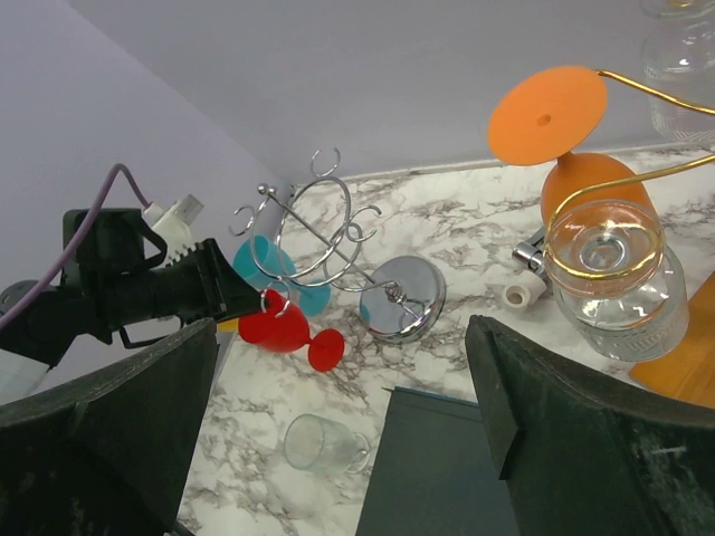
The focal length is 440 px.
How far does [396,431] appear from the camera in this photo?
56.2 centimetres

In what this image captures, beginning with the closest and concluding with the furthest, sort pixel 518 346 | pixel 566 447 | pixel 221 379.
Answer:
pixel 566 447 → pixel 518 346 → pixel 221 379

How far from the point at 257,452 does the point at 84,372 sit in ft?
1.068

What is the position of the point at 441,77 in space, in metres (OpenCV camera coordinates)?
(0.114, -0.274, 0.616)

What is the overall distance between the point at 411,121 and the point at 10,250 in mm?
654

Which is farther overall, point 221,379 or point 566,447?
point 221,379

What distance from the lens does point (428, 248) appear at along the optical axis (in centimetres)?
72.3

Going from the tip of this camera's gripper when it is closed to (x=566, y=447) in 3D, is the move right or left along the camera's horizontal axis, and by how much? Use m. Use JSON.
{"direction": "right", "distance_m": 0.045}

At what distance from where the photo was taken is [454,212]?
72.6 cm

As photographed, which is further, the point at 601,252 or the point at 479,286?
the point at 479,286

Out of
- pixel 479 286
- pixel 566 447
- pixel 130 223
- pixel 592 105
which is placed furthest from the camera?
pixel 479 286

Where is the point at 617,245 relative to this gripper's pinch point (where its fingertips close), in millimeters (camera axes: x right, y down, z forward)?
(135, -33, 70)

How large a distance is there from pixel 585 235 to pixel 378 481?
0.435 meters

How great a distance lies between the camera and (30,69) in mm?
661

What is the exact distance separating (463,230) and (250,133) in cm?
49.5

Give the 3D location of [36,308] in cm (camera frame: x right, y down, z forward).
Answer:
(-28.9, 3.3, 38.5)

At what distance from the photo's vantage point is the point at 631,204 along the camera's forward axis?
22.1 cm

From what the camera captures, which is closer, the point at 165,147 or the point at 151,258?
the point at 151,258

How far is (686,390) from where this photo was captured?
0.433 m

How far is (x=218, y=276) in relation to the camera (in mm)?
528

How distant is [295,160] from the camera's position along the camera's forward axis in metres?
0.948

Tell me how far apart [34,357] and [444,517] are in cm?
44.4

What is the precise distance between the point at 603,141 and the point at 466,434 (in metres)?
0.453

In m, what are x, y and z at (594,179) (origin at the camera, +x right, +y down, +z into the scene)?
(0.167, -0.066, 0.309)

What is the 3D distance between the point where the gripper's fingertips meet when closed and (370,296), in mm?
575

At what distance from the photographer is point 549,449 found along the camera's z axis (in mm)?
90

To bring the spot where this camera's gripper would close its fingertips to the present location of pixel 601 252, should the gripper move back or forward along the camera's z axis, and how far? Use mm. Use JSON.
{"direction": "forward", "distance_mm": 73}
